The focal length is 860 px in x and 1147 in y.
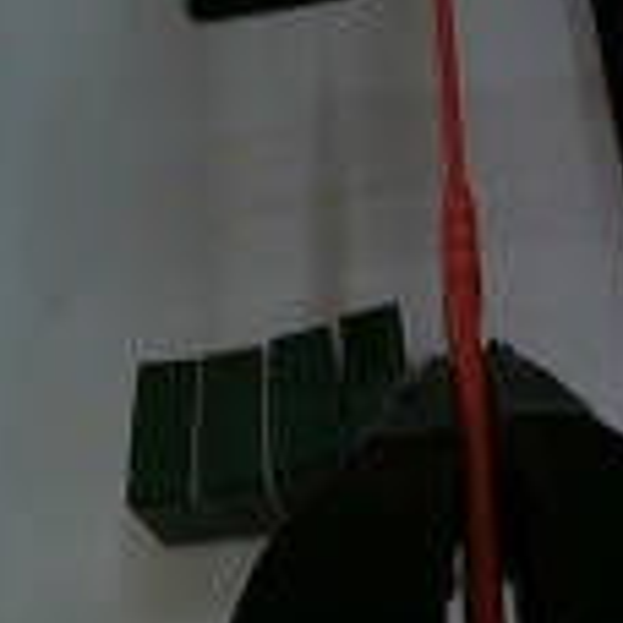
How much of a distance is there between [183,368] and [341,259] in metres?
0.077

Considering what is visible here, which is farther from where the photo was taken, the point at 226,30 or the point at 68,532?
the point at 226,30

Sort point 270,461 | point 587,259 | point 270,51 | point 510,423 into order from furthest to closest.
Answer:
point 270,51
point 587,259
point 270,461
point 510,423

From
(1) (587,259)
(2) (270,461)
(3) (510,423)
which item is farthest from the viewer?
(1) (587,259)

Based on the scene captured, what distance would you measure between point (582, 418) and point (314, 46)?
28.4 centimetres

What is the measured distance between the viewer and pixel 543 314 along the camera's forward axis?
0.303 m

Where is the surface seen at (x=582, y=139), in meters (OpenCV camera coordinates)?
(0.107, -0.051, 0.326)

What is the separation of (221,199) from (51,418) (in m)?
0.088

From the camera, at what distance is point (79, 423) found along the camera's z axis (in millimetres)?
325

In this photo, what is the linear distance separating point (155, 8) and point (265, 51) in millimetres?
57

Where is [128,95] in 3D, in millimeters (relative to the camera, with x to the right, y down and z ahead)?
(-77, -69, 379)

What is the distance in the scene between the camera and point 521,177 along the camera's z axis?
32.6cm

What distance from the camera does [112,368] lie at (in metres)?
0.330

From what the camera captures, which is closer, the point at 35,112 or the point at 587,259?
the point at 587,259

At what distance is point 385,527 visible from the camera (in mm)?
90

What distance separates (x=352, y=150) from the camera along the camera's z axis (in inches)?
13.66

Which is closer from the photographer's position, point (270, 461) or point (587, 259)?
point (270, 461)

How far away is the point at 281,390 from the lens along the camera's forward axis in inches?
10.64

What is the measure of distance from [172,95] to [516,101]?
0.146 meters

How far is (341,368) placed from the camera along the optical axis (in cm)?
27.2

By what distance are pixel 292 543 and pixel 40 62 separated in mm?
342

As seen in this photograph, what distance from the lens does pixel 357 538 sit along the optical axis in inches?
3.48

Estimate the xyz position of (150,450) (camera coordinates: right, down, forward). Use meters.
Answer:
(-0.048, 0.032, 0.271)
